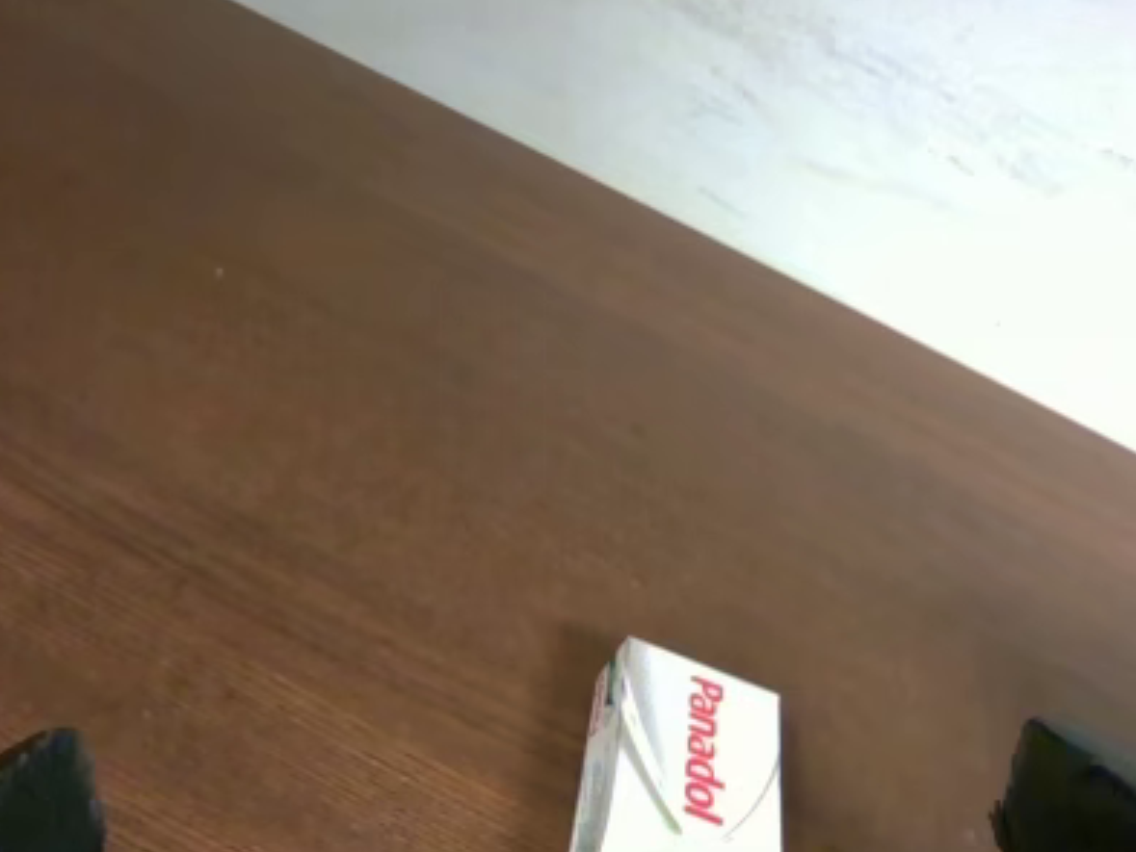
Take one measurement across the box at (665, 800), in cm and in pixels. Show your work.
Actual size: about 5.4 cm
Endpoints: (579, 800), (779, 800)
Size in the image = 779 - 579 = 200 px
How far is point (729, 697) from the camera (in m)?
0.278
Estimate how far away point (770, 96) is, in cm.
55.0
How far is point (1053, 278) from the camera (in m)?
0.556
